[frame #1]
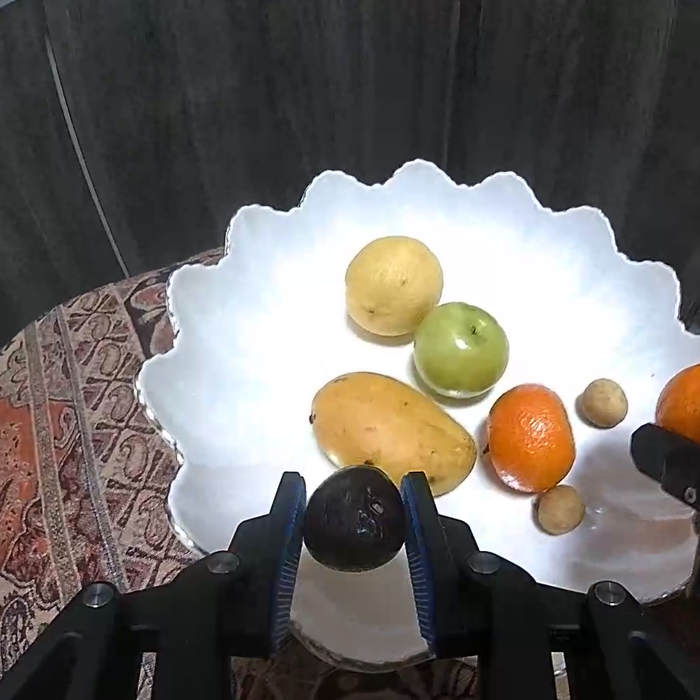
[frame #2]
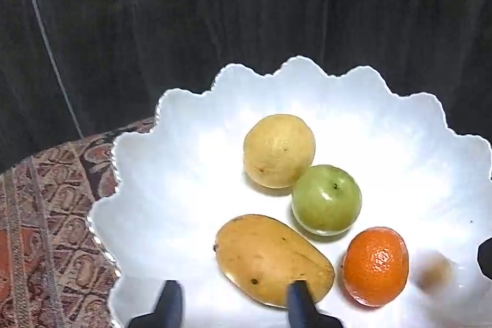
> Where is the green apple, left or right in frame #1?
right
